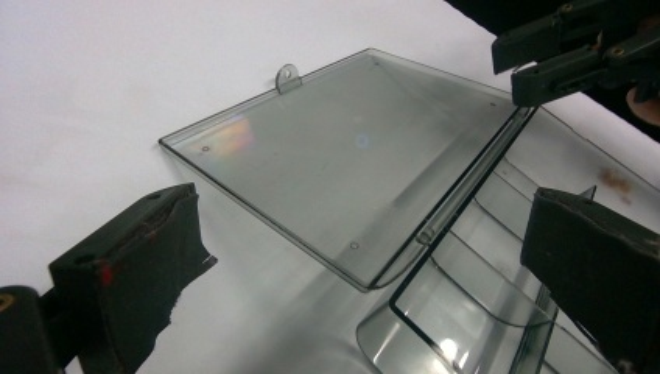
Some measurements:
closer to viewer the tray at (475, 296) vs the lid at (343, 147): The tray.
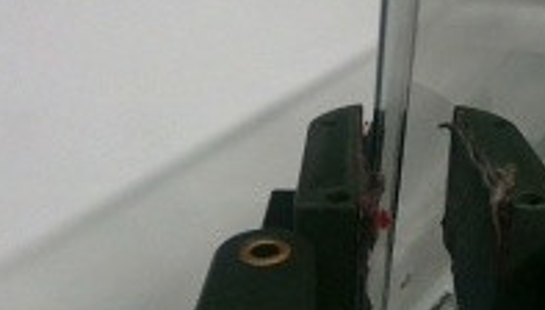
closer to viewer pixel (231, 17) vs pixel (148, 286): Pixel (148, 286).
